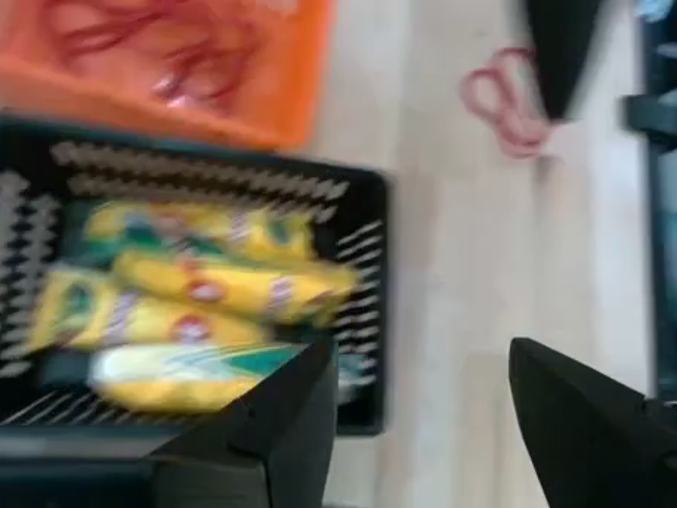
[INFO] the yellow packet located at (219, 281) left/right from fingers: left by 7.3 centimeters
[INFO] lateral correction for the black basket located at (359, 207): left by 1.9 centimeters
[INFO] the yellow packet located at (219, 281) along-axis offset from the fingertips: 8.0 centimeters
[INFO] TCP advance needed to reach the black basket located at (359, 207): 12.6 centimeters
